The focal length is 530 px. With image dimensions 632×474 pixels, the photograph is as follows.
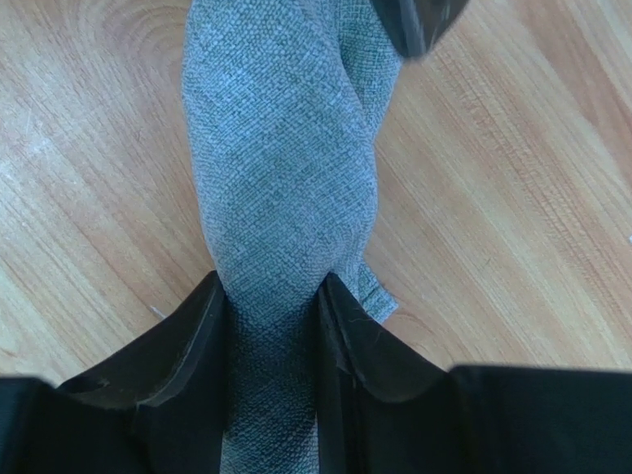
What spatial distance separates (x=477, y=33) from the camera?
160 mm

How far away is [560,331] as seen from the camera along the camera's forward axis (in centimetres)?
18.3

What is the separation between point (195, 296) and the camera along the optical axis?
4.88 inches

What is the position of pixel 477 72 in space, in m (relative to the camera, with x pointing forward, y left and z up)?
(0.162, -0.048, 0.050)

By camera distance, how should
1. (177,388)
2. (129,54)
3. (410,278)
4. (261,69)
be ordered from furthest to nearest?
1. (410,278)
2. (129,54)
3. (261,69)
4. (177,388)

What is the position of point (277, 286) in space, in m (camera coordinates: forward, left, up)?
(0.124, 0.009, -0.012)

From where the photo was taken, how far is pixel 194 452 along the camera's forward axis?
3.18 inches

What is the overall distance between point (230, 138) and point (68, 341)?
79 mm

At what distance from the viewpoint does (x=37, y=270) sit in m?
0.141

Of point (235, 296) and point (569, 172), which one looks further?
point (569, 172)

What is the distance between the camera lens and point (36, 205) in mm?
139

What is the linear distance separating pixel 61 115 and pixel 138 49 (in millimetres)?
28

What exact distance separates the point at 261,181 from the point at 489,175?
82 millimetres

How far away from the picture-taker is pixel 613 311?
0.186 m

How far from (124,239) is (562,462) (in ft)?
0.437

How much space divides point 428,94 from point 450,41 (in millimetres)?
17

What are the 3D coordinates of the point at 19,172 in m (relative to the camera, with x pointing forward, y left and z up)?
(0.136, 0.081, 0.018)

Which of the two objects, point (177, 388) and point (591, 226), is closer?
point (177, 388)

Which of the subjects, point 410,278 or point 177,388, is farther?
point 410,278

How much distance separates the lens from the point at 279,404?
126mm

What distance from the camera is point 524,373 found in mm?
36

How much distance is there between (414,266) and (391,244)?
0.011 meters

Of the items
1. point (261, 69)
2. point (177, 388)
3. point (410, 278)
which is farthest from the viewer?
point (410, 278)
